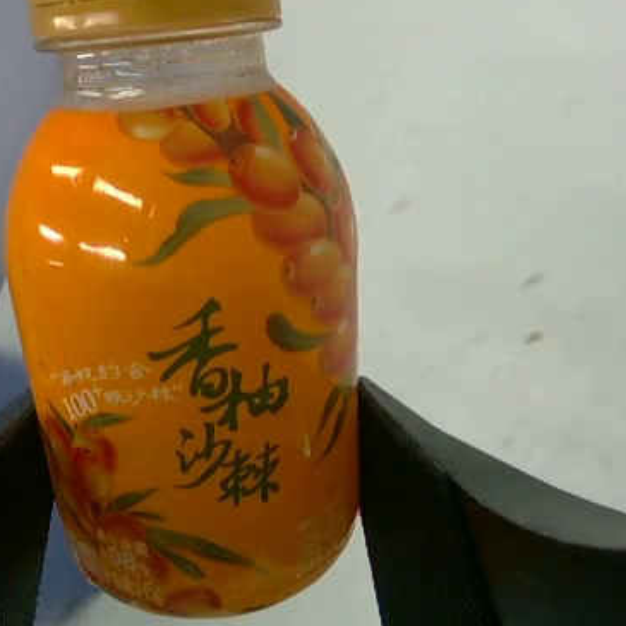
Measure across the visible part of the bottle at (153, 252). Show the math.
Physical size ≈ 5.7 cm
Endpoints: (5, 254), (357, 251)
Size in pixels = √((357 − 5)² + (254 − 251)²) = 352 px
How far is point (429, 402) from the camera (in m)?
0.322
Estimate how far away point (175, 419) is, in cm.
10.3
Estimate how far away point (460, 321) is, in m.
0.323
